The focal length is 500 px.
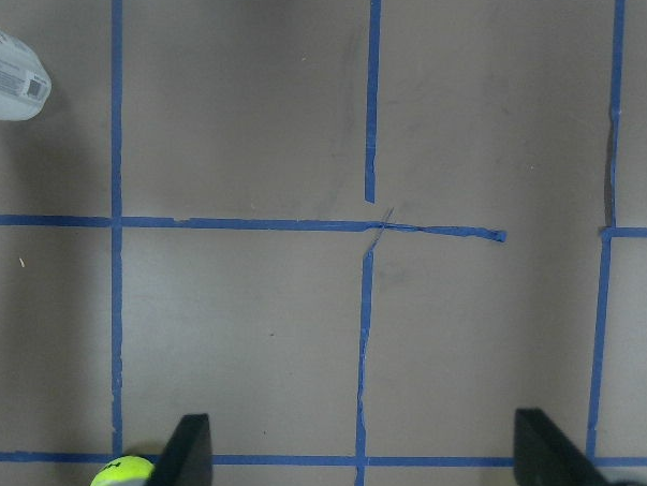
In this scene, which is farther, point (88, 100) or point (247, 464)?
point (247, 464)

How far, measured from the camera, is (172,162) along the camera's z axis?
1.563ft

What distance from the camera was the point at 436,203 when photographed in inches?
19.22

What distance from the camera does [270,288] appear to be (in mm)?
489

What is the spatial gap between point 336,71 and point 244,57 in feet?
0.290

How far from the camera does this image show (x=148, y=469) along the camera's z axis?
470mm

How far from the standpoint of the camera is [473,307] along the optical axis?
0.497 metres

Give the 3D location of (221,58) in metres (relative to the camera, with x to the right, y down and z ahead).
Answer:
(-0.096, -0.175, 0.471)

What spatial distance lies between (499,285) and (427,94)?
0.658 feet

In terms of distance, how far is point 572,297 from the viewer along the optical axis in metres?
0.500

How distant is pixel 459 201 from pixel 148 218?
303mm

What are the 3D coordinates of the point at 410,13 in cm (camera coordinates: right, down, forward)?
(8.3, -21.8, 47.4)

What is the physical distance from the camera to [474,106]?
482 millimetres

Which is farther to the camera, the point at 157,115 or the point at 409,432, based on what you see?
the point at 409,432

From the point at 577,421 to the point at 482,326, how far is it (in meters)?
0.142

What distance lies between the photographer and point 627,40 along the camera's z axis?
1.583ft

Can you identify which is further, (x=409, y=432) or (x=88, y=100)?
(x=409, y=432)

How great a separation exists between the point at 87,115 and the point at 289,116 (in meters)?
0.191

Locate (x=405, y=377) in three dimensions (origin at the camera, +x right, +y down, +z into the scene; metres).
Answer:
(0.082, 0.135, 0.500)

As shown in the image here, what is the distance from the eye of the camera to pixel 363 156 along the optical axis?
0.482 m

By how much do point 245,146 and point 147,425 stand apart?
293mm
